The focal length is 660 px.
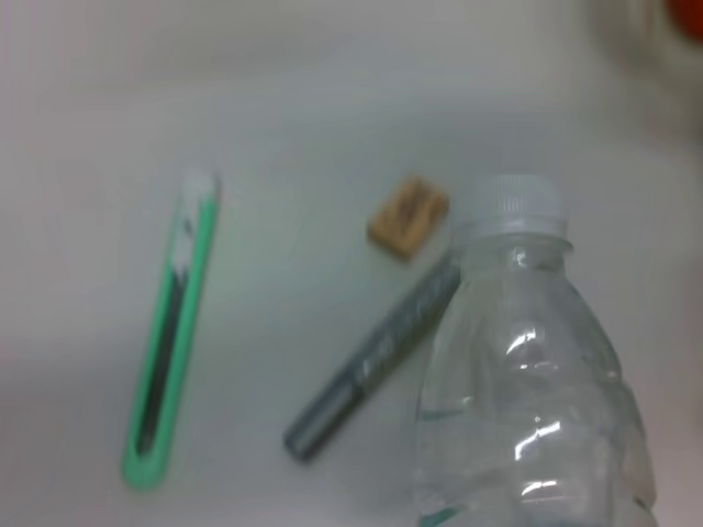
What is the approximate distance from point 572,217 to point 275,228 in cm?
13.0

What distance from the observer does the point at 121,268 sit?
284 millimetres

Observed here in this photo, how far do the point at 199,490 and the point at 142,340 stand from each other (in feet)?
0.211

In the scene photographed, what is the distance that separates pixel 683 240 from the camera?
0.284m

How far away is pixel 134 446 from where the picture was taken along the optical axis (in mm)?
246

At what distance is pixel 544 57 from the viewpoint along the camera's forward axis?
13.16 inches

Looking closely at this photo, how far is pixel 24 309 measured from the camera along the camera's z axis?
276 millimetres

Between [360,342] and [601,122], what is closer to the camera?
[360,342]

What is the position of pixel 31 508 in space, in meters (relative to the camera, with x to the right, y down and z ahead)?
(-0.117, 0.087, 0.240)

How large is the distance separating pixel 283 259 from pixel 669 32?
0.215 metres

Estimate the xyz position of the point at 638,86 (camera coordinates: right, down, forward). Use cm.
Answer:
(13.5, -8.6, 32.4)

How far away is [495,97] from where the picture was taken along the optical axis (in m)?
0.324

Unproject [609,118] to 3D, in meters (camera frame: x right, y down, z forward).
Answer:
(0.118, -0.069, 0.316)

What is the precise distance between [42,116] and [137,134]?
4.9 cm

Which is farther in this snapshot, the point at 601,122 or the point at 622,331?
the point at 601,122

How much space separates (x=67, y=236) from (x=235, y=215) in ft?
0.238

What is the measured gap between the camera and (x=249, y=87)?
0.329 m

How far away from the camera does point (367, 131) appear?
0.315 m

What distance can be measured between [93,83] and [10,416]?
166 mm

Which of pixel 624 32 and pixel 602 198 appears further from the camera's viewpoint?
pixel 624 32

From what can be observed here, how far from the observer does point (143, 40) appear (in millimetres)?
346
